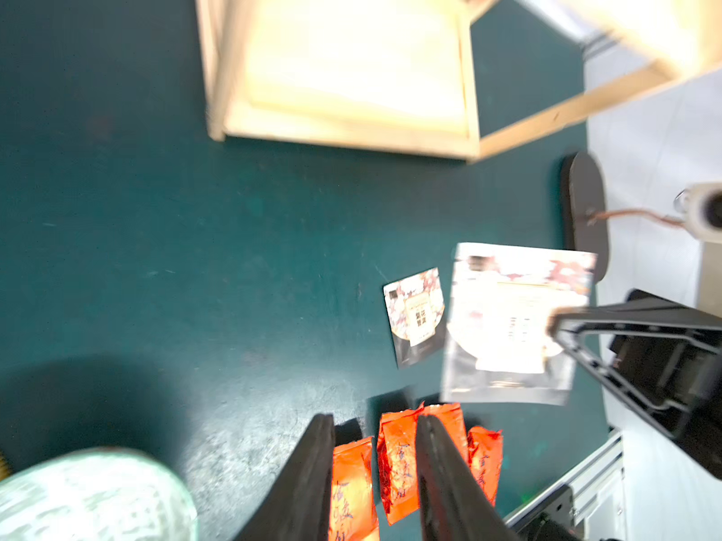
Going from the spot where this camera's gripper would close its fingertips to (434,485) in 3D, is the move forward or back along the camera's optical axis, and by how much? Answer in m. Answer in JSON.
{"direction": "back", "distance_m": 0.022}

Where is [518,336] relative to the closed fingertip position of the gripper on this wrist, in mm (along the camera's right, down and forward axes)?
(94, -9, 90)

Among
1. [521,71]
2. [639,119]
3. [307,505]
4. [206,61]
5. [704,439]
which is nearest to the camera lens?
[307,505]

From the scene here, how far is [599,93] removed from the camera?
9.31 inches

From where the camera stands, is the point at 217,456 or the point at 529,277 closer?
the point at 529,277

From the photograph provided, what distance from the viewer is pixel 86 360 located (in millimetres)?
209

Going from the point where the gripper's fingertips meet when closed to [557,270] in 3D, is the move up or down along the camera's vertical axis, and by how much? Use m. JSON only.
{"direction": "up", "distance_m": 0.048}

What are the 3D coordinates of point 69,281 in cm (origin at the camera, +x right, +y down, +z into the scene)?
(-18.6, 0.6, 20.5)

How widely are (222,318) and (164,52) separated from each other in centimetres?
19.4

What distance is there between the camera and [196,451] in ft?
0.778

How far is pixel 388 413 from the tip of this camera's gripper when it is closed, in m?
0.242

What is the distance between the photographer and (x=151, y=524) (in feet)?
0.685

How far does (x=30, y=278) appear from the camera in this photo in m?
0.197

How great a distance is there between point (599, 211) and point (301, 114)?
0.544 metres

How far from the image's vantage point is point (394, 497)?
291mm

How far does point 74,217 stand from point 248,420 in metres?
0.182

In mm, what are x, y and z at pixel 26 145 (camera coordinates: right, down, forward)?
(-206, -73, 197)

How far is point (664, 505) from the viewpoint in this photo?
0.523m

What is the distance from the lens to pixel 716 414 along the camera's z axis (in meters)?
0.145

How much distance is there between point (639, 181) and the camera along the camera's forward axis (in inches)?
20.40

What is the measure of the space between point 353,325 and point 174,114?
220mm

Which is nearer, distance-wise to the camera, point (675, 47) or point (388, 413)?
point (675, 47)

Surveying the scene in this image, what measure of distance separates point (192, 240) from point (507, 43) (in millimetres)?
496

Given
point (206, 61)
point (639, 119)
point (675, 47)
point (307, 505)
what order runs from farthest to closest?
point (639, 119)
point (206, 61)
point (675, 47)
point (307, 505)

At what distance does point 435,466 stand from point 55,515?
246 mm

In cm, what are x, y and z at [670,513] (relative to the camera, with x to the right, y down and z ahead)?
(55.0, 40.3, 51.7)
